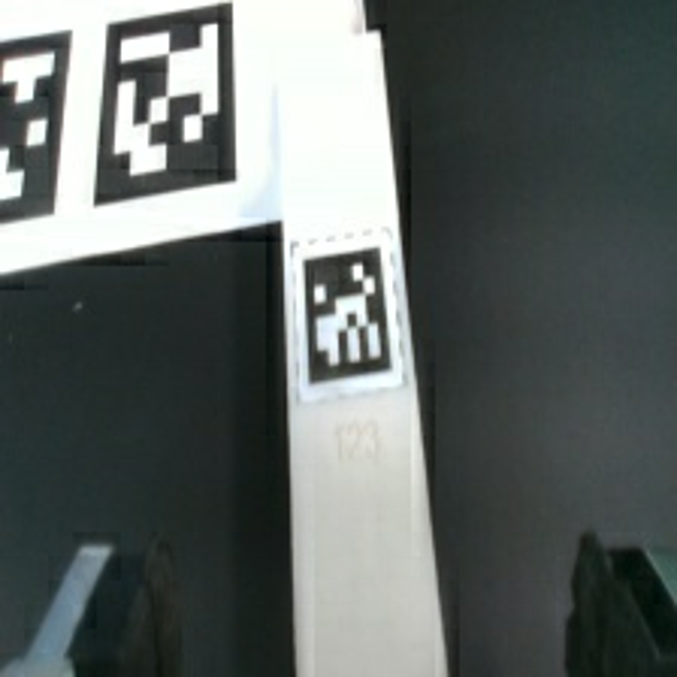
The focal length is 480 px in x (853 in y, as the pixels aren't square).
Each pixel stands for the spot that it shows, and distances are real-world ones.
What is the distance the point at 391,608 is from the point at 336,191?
0.062 m

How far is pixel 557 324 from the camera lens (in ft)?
0.492

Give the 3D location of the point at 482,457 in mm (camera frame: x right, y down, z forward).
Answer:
(40, 20, 139)

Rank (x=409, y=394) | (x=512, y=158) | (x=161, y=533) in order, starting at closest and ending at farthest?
1. (x=409, y=394)
2. (x=161, y=533)
3. (x=512, y=158)

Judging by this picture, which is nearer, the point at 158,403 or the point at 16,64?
the point at 158,403

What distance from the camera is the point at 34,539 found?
0.134m

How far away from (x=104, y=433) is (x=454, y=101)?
132mm

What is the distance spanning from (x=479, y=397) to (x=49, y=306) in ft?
0.446

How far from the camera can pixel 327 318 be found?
119 millimetres

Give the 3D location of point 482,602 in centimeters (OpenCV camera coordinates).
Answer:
(3.7, 4.1, 12.9)

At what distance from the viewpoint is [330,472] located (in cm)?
10.9

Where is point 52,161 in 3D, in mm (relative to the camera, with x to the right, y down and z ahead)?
(-102, -34, 168)

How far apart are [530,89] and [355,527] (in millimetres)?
120

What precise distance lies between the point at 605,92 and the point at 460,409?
92mm

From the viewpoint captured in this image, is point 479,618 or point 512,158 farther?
point 512,158

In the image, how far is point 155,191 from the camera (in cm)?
16.4

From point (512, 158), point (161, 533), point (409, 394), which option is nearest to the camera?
point (409, 394)

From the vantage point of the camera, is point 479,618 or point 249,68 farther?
point 249,68

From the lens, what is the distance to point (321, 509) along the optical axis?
10.7cm

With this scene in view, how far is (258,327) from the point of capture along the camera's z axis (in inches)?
5.92

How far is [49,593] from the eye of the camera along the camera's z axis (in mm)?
130

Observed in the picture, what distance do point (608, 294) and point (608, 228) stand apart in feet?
0.048

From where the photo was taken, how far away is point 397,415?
112 millimetres
